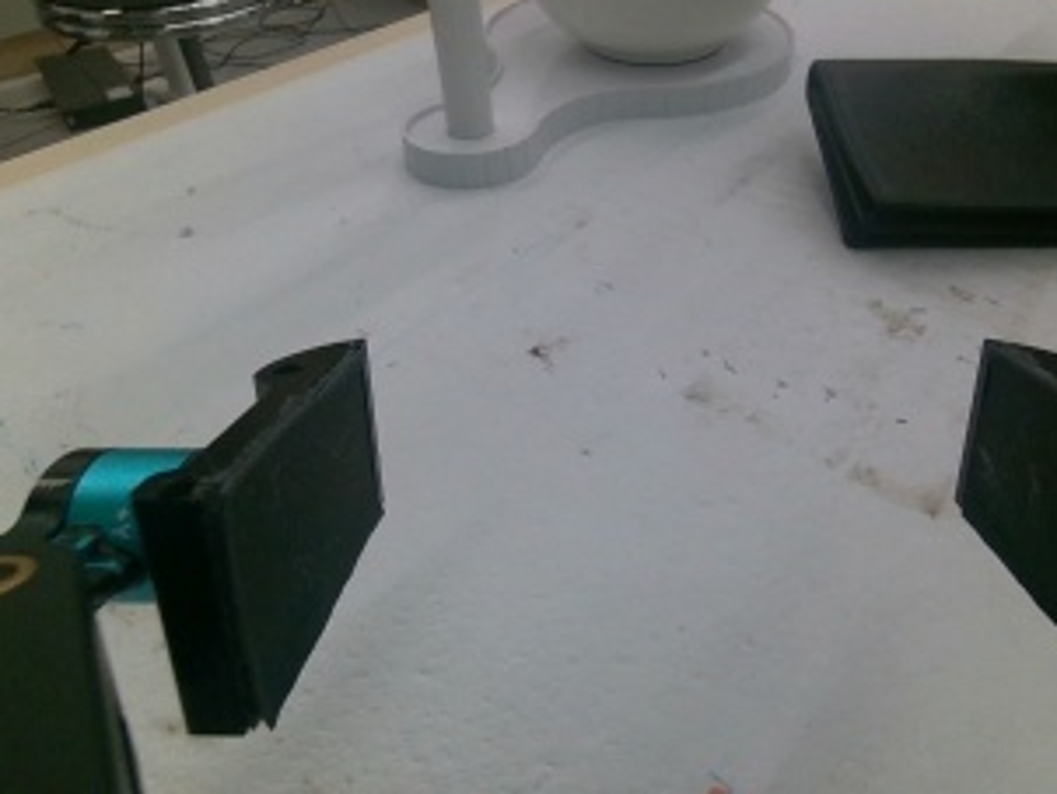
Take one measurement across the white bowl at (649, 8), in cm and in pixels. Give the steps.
Physical span ≈ 10.5 cm
Opposite edges: (544, 8), (764, 8)
Apparent span = 764 − 544 = 220 px
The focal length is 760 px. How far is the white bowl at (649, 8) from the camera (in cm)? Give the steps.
Depth = focal length × physical span / apparent span = 760 × 10.5 / 220 = 36.3 cm
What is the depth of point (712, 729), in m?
0.15
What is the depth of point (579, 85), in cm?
35.8
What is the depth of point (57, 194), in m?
0.31
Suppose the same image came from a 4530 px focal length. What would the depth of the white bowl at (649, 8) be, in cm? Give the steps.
Depth = focal length × physical span / apparent span = 4530 × 10.5 / 220 = 216.2 cm
